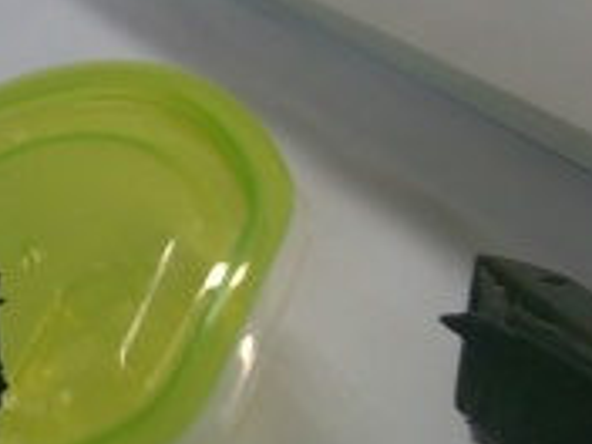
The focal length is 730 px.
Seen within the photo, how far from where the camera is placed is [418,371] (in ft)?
0.59

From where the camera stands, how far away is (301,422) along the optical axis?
0.581ft

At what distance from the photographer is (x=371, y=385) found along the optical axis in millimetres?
180

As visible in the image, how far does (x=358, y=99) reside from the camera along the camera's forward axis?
0.781ft

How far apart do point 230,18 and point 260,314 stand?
0.420 feet

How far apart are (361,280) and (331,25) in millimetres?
96

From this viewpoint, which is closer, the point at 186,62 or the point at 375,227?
the point at 375,227

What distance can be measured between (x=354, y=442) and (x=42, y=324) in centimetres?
9.0

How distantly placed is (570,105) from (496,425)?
0.414ft

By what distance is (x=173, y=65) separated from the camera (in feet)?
0.87

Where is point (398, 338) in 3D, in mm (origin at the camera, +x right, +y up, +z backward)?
(24, -29, -186)

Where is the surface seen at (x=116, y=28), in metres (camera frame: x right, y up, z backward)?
(-0.072, 0.077, -0.287)

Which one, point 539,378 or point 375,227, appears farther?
point 375,227

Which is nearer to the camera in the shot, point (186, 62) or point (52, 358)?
point (52, 358)

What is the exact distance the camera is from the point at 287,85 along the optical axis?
0.816 ft

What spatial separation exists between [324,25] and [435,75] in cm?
4.6

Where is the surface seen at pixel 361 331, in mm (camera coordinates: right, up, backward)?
(16, -28, -189)

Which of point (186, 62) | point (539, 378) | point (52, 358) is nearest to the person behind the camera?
point (539, 378)

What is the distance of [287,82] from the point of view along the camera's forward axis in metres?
0.25

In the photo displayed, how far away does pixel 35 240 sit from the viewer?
0.21 m

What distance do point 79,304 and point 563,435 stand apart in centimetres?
14.4

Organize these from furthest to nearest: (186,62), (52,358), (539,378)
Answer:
1. (186,62)
2. (52,358)
3. (539,378)

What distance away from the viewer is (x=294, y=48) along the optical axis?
259mm
